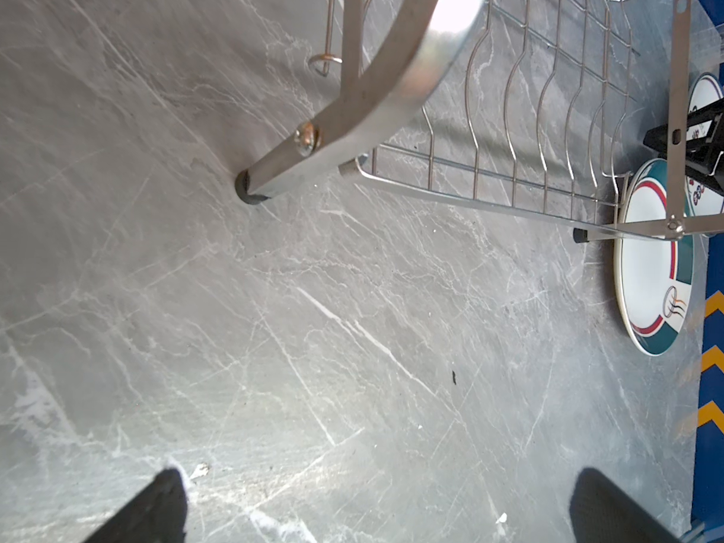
What's the distance to the spot at (118,473) from the camera position (metres)? Return JSON.
=> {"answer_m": 0.173}
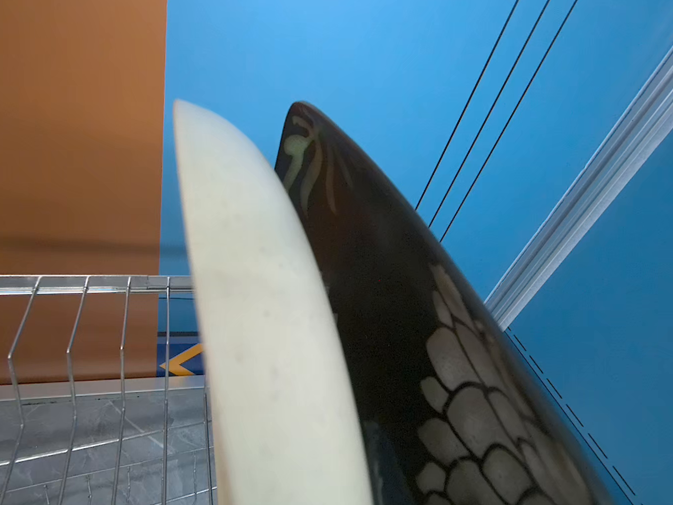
What's the distance to the spot at (475,467) from the camera position (metres)? Return JSON.
=> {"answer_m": 0.081}
